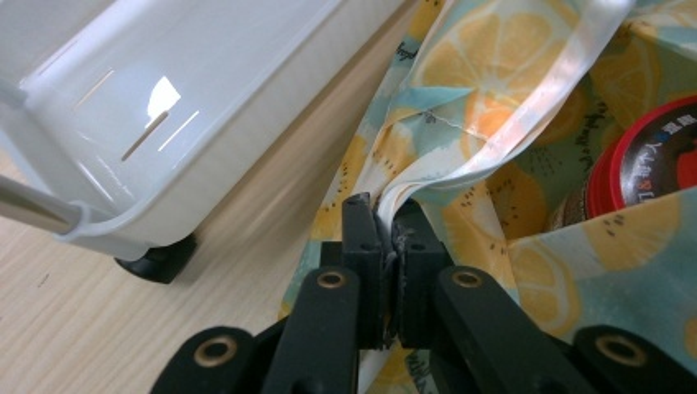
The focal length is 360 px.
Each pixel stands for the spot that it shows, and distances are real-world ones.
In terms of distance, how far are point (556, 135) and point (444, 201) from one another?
0.375 feet

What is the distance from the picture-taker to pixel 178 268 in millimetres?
192

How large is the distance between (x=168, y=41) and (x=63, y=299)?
0.174 metres

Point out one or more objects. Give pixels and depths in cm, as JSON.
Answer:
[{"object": "red-lidded jar", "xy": [648, 168], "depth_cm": 10.1}]

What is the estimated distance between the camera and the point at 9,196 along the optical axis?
0.114m

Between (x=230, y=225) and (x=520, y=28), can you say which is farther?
(x=230, y=225)

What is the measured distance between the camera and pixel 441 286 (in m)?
0.067

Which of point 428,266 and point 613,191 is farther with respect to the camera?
point 613,191

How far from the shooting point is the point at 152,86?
0.224m

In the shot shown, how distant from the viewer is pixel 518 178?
0.587ft

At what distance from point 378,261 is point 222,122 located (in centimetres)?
10.0

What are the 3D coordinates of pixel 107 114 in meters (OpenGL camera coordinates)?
(-0.151, 0.052, -0.221)

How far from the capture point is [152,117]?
0.699 ft

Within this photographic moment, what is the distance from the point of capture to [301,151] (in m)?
0.218

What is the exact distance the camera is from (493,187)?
7.05 inches

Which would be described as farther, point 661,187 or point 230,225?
point 230,225

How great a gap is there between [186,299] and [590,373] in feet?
0.627

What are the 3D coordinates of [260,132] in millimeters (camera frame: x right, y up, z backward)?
(-41, 30, -164)
